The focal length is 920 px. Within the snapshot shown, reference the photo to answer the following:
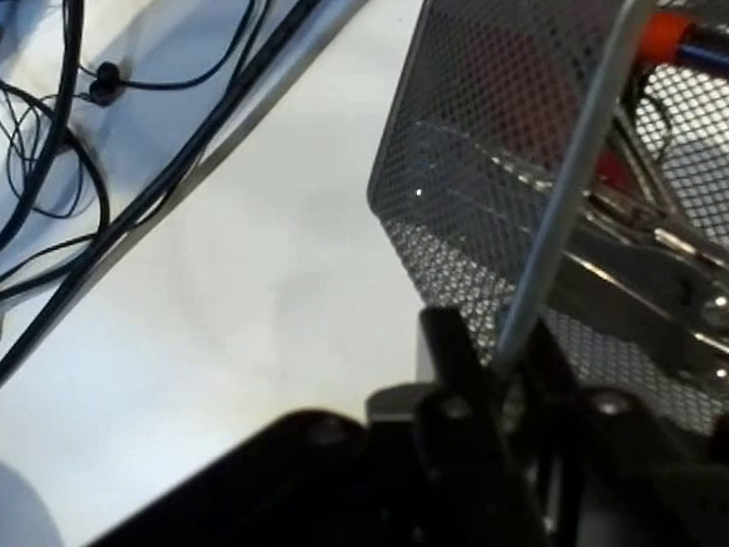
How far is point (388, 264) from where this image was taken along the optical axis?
14.44 inches

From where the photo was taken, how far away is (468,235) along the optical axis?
0.184 meters

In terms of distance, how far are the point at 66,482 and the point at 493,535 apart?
1.260 feet

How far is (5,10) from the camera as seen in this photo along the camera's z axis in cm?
49.9

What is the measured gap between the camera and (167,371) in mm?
415

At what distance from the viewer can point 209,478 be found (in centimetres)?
11.1

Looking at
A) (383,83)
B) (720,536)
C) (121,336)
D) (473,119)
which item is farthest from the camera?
(121,336)

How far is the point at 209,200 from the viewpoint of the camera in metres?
0.417

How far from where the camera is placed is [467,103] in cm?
19.0

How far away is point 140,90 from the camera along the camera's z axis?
0.445 m

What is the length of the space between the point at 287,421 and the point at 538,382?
0.139 feet

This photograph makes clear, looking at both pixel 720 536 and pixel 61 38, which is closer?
pixel 720 536

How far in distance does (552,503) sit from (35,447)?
37.3 centimetres

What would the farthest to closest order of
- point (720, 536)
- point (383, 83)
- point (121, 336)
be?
point (121, 336)
point (383, 83)
point (720, 536)

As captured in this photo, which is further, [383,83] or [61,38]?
[61,38]

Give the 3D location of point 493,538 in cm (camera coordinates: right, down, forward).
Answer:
(1.3, 2.7, 9.4)

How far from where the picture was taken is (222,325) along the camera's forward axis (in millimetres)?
403

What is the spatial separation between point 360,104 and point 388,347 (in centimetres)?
10.3

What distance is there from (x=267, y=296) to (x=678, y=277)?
8.77 inches

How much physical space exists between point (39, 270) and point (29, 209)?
3.4 centimetres

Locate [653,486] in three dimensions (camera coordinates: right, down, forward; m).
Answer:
(0.032, 0.024, 0.104)

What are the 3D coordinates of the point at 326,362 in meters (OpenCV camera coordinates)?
(-0.016, 0.037, 0.375)

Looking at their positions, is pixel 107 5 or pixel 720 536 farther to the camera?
pixel 107 5
